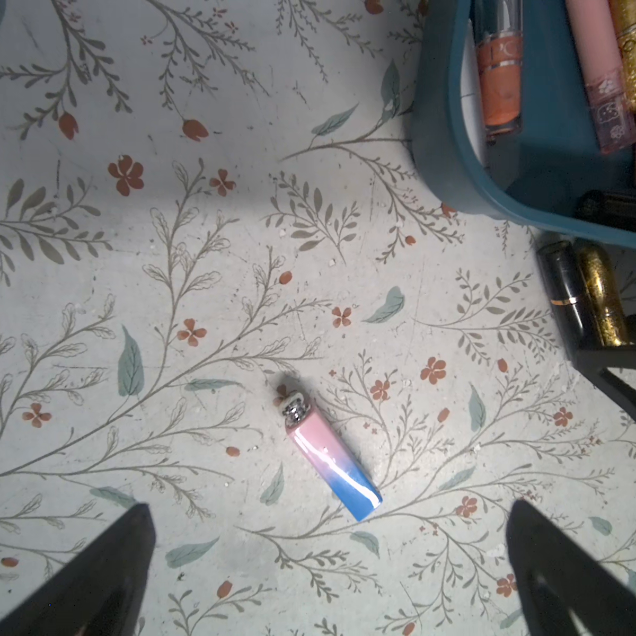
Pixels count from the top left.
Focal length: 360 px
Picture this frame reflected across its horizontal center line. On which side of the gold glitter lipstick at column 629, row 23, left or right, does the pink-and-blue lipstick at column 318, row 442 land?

Left

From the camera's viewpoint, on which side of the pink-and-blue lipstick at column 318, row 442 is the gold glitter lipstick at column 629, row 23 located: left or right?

Right

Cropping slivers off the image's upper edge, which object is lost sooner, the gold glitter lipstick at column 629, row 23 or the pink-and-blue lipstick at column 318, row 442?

The gold glitter lipstick

